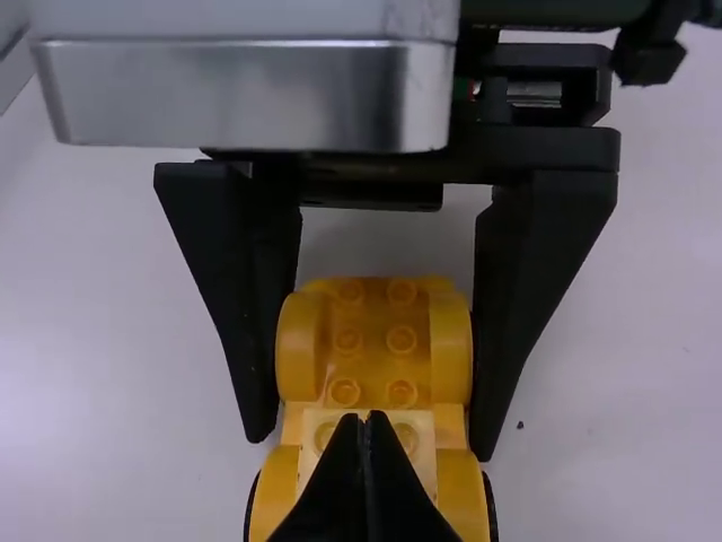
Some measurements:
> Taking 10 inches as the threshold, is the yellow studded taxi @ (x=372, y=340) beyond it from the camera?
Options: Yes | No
No
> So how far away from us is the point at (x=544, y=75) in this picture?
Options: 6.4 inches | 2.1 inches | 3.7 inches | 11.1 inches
3.7 inches
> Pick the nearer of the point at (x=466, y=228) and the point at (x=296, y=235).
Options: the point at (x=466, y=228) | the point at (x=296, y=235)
the point at (x=296, y=235)
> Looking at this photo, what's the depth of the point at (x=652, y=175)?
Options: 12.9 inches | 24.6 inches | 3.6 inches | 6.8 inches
6.8 inches
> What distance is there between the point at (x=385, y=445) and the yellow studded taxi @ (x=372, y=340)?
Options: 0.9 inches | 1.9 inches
1.9 inches
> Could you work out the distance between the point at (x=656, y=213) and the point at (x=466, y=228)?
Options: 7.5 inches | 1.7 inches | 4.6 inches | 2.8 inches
2.8 inches
